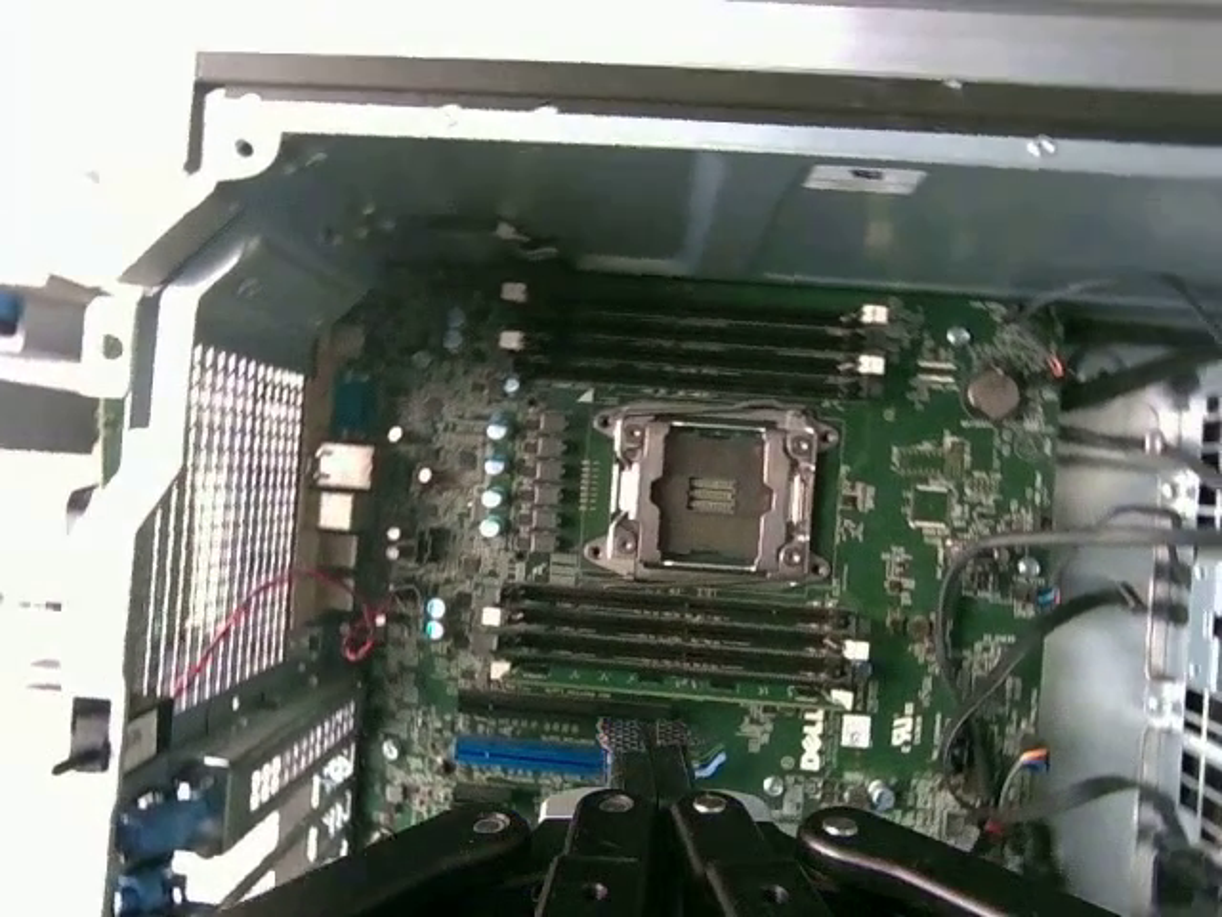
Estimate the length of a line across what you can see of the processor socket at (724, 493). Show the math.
Actual size ≈ 8.5 cm
Opposite edges: (612, 489), (814, 497)
Apparent size = sqrt((814 - 612)^2 + (497 - 489)^2) = 202 px
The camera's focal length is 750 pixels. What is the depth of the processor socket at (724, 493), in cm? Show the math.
Depth = focal length * actual size / apparent size = 750 * 8.5 / 202 = 31.6 cm
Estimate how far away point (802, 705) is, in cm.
29.9
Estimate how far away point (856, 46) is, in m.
0.33
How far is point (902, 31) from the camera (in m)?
0.34
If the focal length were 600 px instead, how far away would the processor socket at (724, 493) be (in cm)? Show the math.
Depth = focal length * actual size / apparent size = 600 * 8.5 / 202 = 25.2 cm
